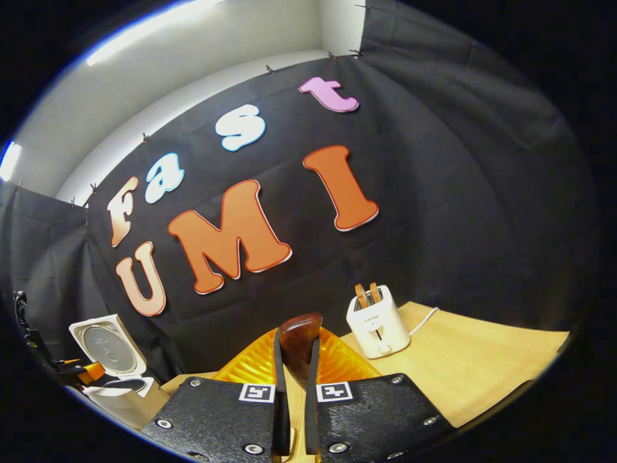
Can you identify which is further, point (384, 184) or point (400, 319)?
point (384, 184)

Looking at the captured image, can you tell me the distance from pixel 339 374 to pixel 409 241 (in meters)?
0.649

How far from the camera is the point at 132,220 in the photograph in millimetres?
632

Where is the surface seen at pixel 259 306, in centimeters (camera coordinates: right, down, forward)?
(-15.7, 27.7, 61.3)

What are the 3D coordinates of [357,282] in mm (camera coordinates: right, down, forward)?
(159, 184, 625)

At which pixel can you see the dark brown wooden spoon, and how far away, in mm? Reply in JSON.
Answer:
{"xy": [301, 340], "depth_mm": 107}

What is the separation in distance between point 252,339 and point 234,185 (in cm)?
60.9

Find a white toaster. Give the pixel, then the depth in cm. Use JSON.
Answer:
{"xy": [378, 317], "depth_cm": 40.1}

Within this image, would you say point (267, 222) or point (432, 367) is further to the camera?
point (267, 222)

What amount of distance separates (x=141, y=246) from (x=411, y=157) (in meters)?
1.097

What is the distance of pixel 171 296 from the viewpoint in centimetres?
59.8

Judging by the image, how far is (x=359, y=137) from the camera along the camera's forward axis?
0.665m

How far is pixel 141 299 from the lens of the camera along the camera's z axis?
0.594 metres

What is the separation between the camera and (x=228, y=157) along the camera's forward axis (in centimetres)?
66.1

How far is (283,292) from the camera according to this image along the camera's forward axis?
61.9 centimetres

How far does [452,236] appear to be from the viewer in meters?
0.564

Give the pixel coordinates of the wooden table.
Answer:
(471, 366)

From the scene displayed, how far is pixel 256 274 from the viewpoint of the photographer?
2.027ft

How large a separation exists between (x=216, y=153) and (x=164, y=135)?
14.85 inches

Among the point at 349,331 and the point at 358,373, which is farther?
the point at 349,331
